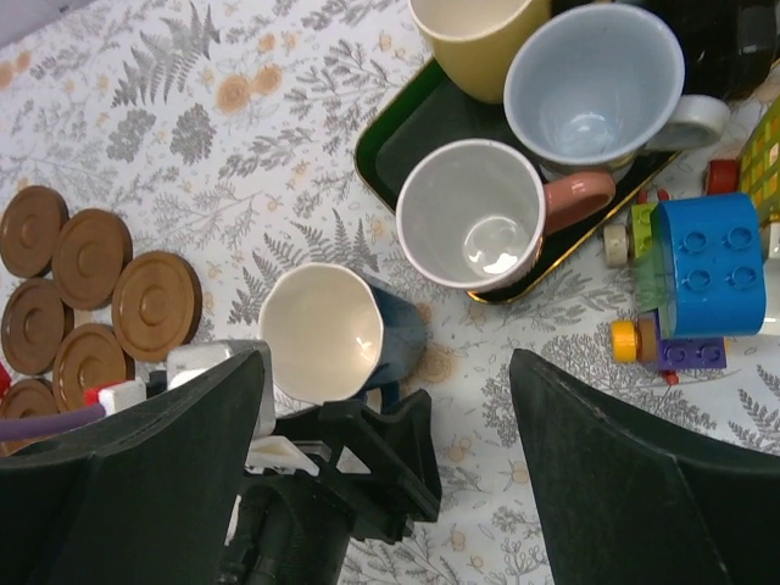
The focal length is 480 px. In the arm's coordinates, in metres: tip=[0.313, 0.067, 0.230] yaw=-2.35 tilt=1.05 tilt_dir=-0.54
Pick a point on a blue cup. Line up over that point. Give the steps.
Blue cup: at (343, 338)
Going straight down, the gripper lands at: (503, 360)
Gap right in the image ≈ -0.084 m
Gap up in the image ≈ 0.013 m
Image right, in the arm's axes = (cos(yaw), sin(yaw)) = (cos(-2.35), sin(-2.35)) = (-0.703, -0.711)
Image up, in the arm's axes = (-sin(yaw), cos(yaw)) = (0.711, -0.703)
Move = gap right * image right + gap up * image up = -0.084 * (-0.703, -0.711) + 0.013 * (0.711, -0.703) = (0.068, 0.051) m
Target = tip + move = (0.313, 0.067) + (0.068, 0.051) = (0.381, 0.118) m
Length of the move = sqrt(0.068^2 + 0.051^2) = 0.085 m
Lined up already (within 0.02 m)? 0.085 >= 0.02, so no
